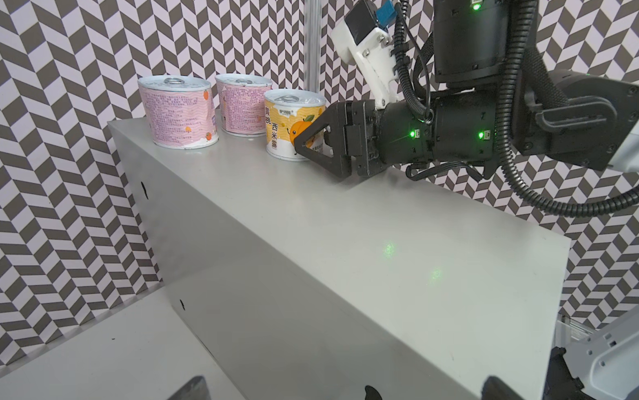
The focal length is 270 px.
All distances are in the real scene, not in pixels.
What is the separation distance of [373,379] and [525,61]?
9.18 inches

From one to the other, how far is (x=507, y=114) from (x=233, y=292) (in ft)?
0.976

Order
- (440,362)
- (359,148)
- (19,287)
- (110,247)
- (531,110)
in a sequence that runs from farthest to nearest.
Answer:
(110,247) → (19,287) → (359,148) → (531,110) → (440,362)

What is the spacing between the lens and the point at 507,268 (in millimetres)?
200

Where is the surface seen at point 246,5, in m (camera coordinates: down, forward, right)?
(-0.386, 0.650, -0.153)

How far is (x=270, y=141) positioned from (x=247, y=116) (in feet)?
0.228

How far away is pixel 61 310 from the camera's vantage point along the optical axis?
518 millimetres

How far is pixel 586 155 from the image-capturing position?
201mm

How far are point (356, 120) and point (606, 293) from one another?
2.318ft

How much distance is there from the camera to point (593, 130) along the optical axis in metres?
0.192

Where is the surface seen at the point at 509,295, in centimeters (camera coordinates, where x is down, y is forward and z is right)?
(6.2, 17.6, 13.3)

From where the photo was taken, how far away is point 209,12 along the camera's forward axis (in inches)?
23.65

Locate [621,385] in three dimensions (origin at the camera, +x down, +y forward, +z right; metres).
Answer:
(0.191, 0.257, 0.336)

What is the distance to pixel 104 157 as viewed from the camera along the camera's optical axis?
51.5cm

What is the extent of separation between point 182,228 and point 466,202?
0.330m

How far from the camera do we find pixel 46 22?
43.3 centimetres

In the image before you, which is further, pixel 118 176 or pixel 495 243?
pixel 118 176

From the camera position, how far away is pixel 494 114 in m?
0.216

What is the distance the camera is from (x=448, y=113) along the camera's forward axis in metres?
0.233

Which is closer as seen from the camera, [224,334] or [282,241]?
[282,241]

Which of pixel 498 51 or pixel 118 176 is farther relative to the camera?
pixel 118 176

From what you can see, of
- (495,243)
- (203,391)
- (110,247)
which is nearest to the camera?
(203,391)

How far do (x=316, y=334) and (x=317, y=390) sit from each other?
0.233ft
